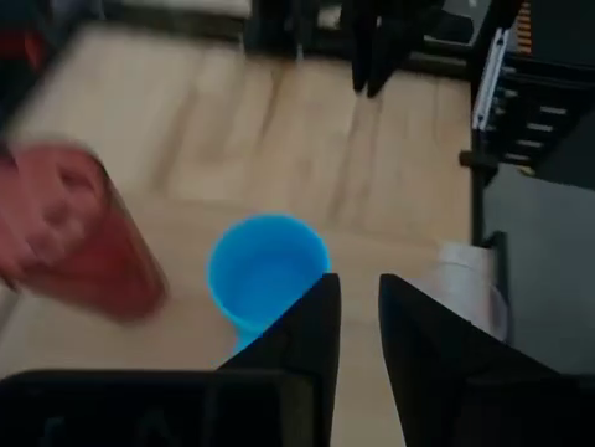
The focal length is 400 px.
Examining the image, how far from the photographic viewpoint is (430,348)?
0.066 metres

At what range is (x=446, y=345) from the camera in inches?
2.55

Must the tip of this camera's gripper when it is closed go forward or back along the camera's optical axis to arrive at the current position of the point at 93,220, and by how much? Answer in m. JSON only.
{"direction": "forward", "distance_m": 0.120}

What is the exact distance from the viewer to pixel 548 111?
2.271ft

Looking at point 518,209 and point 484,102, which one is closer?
point 484,102

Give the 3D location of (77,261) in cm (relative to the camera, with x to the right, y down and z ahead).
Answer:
(-12.4, 2.2, 23.5)

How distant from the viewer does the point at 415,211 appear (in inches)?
22.72

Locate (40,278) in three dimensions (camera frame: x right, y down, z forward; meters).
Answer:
(-0.140, 0.030, 0.228)

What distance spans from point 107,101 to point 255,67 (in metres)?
0.252

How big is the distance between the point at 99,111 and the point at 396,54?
492 millimetres

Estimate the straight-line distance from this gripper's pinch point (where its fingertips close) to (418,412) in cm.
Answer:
3.8

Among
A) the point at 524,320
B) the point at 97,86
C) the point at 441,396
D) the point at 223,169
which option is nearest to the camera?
the point at 441,396

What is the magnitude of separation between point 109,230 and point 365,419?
0.234 meters

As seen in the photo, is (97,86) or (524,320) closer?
(97,86)

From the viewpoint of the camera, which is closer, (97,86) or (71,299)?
(71,299)

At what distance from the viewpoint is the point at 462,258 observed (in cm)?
37.7

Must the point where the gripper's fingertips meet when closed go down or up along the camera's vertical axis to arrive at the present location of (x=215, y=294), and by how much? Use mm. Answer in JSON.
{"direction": "down", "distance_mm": 28}

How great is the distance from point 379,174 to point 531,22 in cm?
44.0

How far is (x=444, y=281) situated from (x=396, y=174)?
0.901ft

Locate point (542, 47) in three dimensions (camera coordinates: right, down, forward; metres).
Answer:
(0.432, -0.310, 0.676)

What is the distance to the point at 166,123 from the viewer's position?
654 millimetres

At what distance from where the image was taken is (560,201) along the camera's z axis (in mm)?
1533

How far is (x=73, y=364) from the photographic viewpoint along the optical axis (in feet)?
1.161

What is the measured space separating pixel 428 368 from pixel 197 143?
2.010ft

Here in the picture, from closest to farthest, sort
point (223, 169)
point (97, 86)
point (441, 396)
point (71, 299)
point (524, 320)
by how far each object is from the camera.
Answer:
point (441, 396)
point (71, 299)
point (223, 169)
point (97, 86)
point (524, 320)

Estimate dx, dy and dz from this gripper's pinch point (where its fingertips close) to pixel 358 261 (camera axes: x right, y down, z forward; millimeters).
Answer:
(41, 16, 271)

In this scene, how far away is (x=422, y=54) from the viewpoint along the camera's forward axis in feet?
2.310
